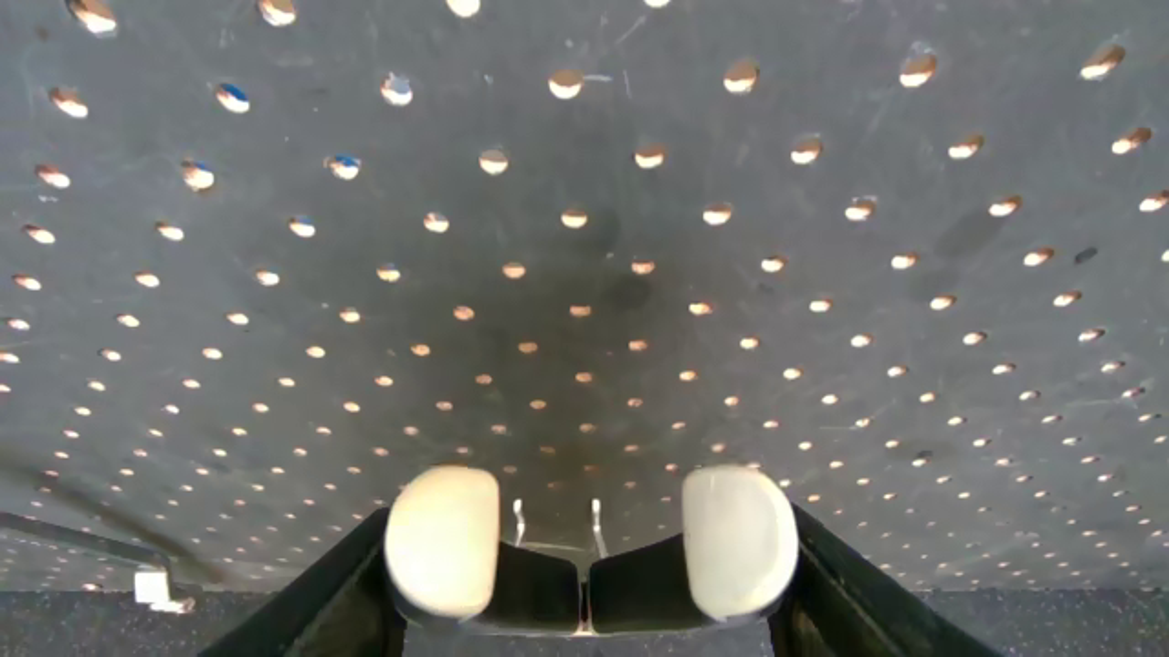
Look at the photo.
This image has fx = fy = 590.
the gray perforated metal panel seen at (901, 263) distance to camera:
4.6 in.
